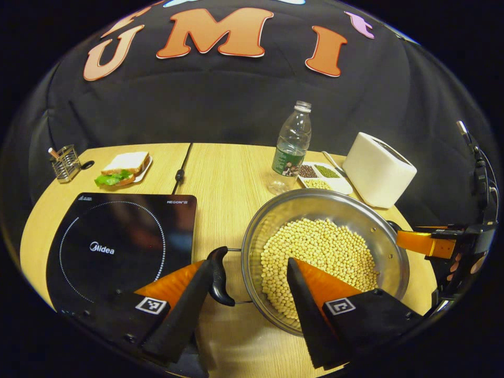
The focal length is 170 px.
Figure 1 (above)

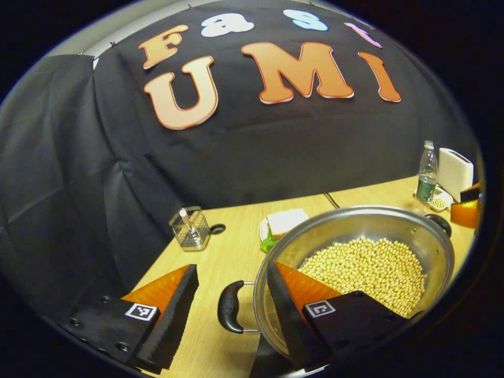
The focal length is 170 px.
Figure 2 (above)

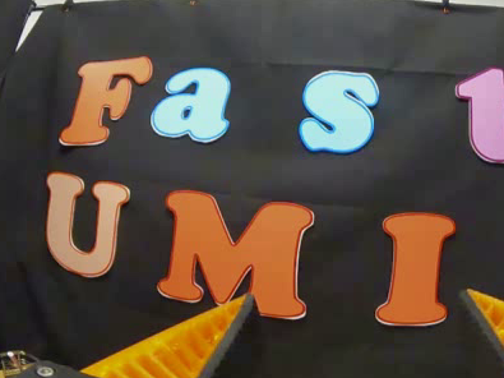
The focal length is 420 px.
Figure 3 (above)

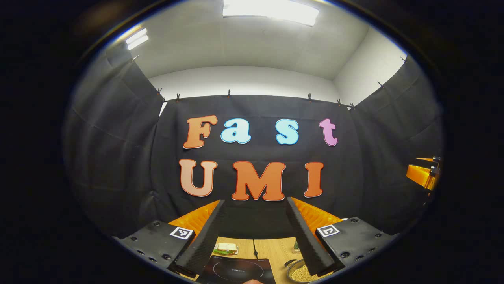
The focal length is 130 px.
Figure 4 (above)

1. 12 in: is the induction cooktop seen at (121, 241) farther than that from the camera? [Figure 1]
No.
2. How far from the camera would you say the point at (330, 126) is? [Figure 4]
About 37.4 in from the camera.
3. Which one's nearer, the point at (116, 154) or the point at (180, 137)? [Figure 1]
Going with the point at (116, 154).
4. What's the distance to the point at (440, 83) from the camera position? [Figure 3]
Maybe 33.3 in.
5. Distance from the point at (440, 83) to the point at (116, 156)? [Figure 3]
My estimate is 32.9 in.
